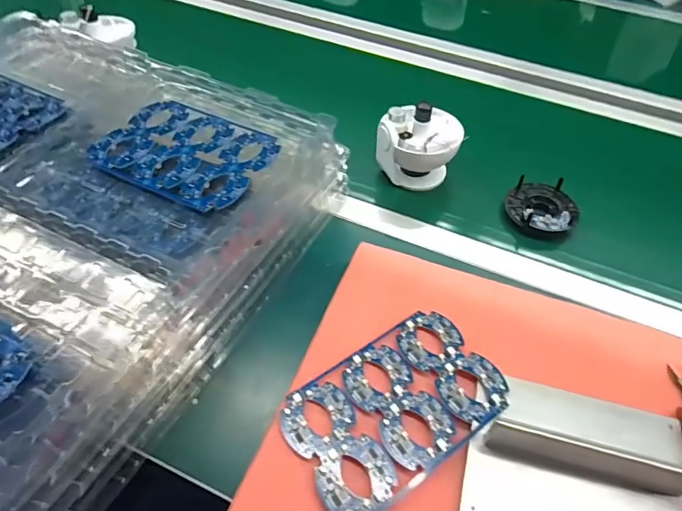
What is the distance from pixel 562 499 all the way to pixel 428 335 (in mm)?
195

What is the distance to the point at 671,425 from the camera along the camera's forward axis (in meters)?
0.405

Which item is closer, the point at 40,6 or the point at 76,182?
the point at 76,182

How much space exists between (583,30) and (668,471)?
1.447 m

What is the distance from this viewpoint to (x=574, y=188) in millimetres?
1432

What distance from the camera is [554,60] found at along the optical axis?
1.454m

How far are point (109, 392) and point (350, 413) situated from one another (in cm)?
20.6

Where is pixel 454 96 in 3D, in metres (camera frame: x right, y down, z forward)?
(0.411, -0.566, 1.547)

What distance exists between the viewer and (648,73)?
1.268 m

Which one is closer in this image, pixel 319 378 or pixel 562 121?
pixel 319 378

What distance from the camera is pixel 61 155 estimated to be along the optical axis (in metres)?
0.573

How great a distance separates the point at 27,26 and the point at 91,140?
0.317 metres

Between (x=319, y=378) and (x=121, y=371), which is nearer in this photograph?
(x=121, y=371)

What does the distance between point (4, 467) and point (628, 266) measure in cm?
150.7

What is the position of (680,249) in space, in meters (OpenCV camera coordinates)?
(0.985, -0.018, 1.178)

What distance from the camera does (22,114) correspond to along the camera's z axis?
0.613 m

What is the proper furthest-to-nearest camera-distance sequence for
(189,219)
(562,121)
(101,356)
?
(562,121), (189,219), (101,356)

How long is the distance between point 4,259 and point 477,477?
0.499m

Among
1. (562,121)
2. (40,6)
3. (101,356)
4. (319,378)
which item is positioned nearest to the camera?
(101,356)

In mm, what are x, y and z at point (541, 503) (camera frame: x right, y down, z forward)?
(181, 222, 382)

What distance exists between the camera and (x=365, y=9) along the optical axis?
1323 millimetres

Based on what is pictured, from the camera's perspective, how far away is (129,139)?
0.578 metres

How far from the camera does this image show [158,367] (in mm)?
425
